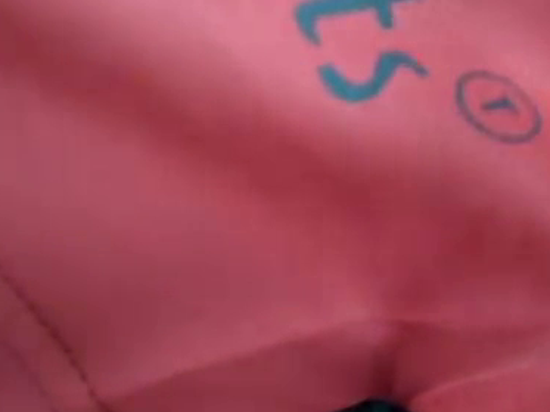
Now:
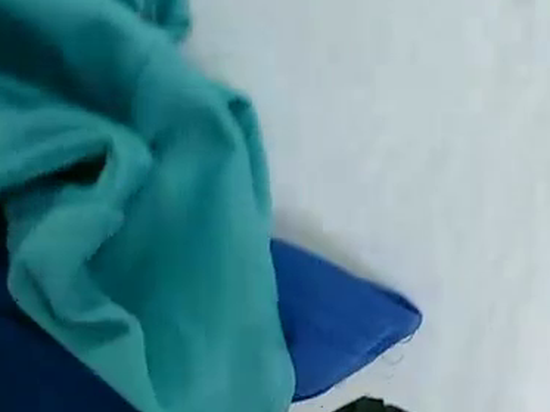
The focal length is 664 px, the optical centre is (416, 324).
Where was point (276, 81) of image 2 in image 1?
out of view
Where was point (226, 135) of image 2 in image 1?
out of view
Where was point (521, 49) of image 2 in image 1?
out of view
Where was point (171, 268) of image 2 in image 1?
out of view
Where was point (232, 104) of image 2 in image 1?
out of view
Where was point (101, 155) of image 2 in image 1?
out of view
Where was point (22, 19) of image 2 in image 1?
out of view
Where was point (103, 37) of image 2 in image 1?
out of view
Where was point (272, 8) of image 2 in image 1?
out of view
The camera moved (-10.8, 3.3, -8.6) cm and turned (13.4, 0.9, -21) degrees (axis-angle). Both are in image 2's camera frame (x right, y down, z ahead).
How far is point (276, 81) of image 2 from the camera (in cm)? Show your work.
Match in image 1: out of view, so can't triangulate
Depth ≈ 18.7 cm
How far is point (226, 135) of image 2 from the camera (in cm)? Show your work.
Match in image 1: out of view, so can't triangulate
Depth ≈ 15.6 cm
